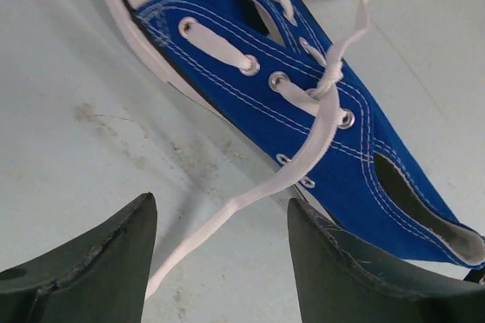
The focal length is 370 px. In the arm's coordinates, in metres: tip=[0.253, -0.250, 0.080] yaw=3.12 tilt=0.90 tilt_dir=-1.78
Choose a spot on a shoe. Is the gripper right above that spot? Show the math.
Shoe: pixel (220, 29)
Where the gripper would land: (190, 189)
Error right in the picture: about 0.006 m
Error up in the picture: about 0.079 m
Picture right, in the arm's axes = (cos(yaw), sin(yaw)) = (cos(3.12), sin(3.12)) = (-1.000, 0.022)
Picture up, in the arm's axes = (-sin(yaw), cos(yaw)) = (-0.022, -1.000)
Move = error right * picture right + error up * picture up = 0.006 * (-1.000, 0.022) + 0.079 * (-0.022, -1.000) = (-0.008, -0.079) m
Goal = tip + move = (0.253, -0.250) + (-0.008, -0.079) = (0.245, -0.329) m
Distance to move = sqrt((-0.008)^2 + (-0.079)^2) = 0.079 m
Lined up (within 0.02 m)? 0.079 >= 0.02, so no
